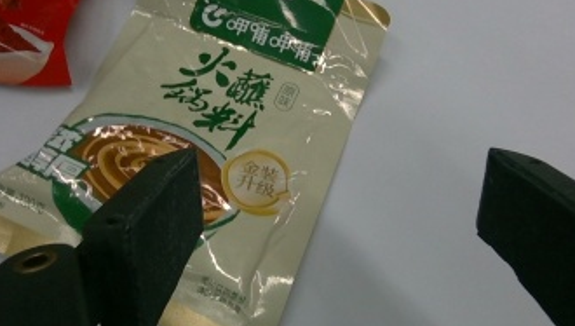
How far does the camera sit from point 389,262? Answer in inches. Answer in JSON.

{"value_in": 6.0}

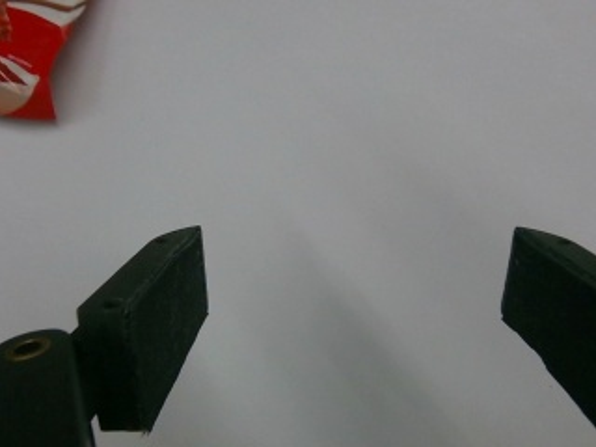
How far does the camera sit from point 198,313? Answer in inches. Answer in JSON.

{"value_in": 3.7}

